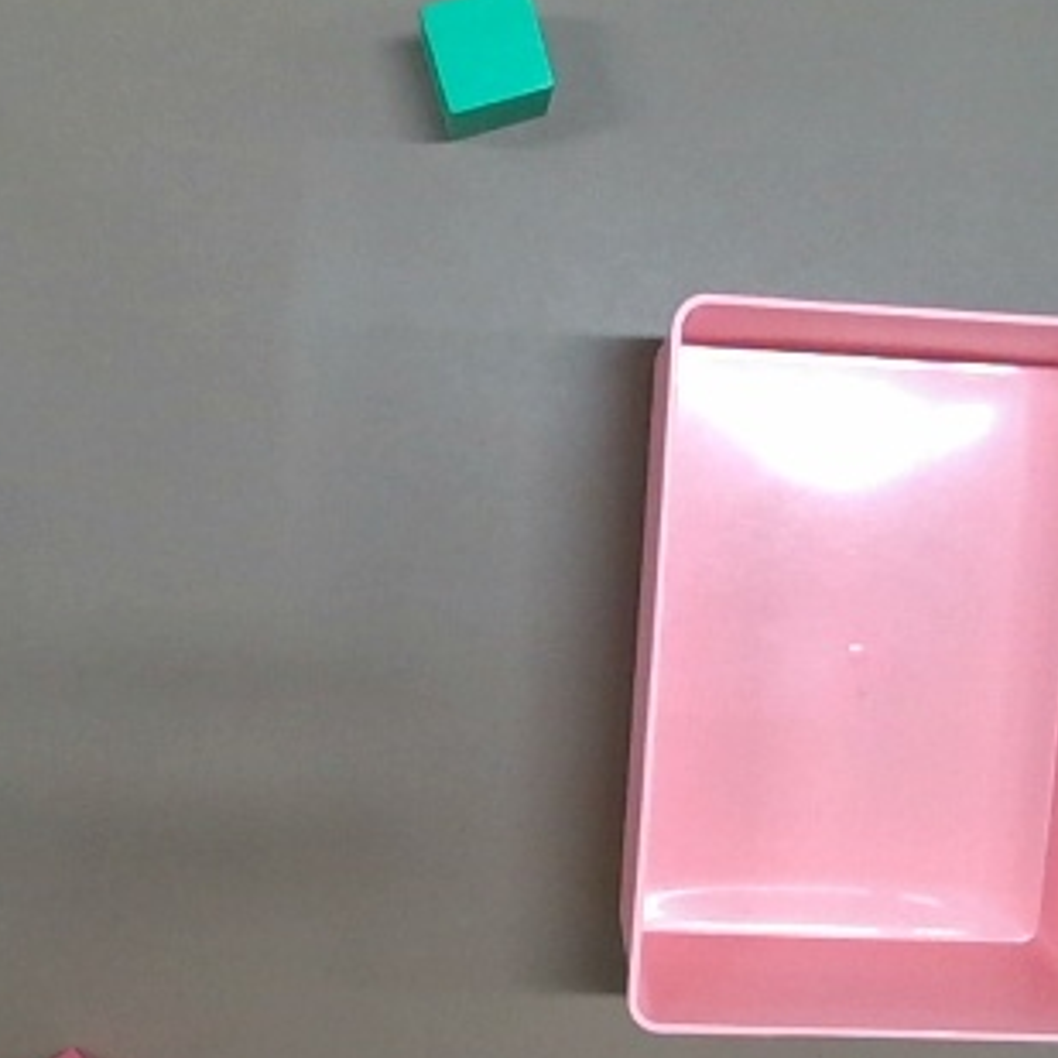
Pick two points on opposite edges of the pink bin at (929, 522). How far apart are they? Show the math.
True span ≈ 33.2 cm
Edge pixels: (900, 1034), (945, 313)
Apparent span = √((945 - 900)² + (1034 - 313)²) = 722 px
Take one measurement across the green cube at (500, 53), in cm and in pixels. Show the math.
True span ≈ 5.0 cm
Edge pixels: (433, 73), (541, 42)
Apparent span = √((541 - 433)² + (73 - 42)²) = 112 px
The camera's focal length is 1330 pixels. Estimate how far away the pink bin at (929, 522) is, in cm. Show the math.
Depth = focal length · true span / apparent span = 1330 · 33.2 / 722 = 61.2 cm
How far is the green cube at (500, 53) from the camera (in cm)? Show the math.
Depth = focal length · true span / apparent span = 1330 · 5.0 / 112 = 59.4 cm
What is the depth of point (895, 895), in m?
0.690
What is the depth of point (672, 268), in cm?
64.5
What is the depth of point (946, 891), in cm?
69.0
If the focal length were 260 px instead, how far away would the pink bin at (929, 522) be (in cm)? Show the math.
Depth = focal length · true span / apparent span = 260 · 33.2 / 722 = 12.0 cm
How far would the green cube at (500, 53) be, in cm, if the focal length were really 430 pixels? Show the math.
Depth = focal length · true span / apparent span = 430 · 5.0 / 112 = 19.2 cm
